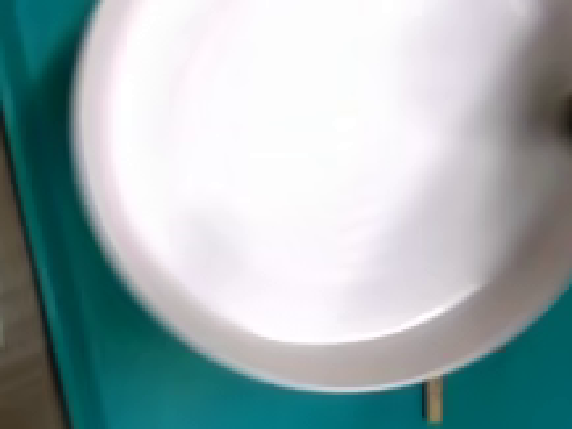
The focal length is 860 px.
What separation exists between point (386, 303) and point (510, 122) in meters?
0.082

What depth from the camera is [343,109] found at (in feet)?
1.066

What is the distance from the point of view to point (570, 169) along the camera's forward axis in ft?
1.052

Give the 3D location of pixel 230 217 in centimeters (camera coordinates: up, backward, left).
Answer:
(-0.1, -31.2, 2.1)

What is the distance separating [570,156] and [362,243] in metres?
0.079

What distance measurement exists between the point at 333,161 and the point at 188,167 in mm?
55

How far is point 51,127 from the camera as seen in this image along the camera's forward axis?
0.387 metres

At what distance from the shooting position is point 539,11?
1.038 ft

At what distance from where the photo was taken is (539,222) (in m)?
0.326

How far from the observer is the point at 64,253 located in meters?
0.383

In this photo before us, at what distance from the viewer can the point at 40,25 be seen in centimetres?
39.0

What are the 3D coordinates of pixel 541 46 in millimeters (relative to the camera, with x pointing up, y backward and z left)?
(60, -321, -89)

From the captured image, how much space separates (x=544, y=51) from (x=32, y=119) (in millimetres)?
216

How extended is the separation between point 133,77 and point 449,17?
4.68 inches

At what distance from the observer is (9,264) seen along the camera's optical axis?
378 mm

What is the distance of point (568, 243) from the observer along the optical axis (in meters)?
0.320

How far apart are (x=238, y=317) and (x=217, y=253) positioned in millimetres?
24

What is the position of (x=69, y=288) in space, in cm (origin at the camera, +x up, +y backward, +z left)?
(-3.4, -38.2, 9.9)
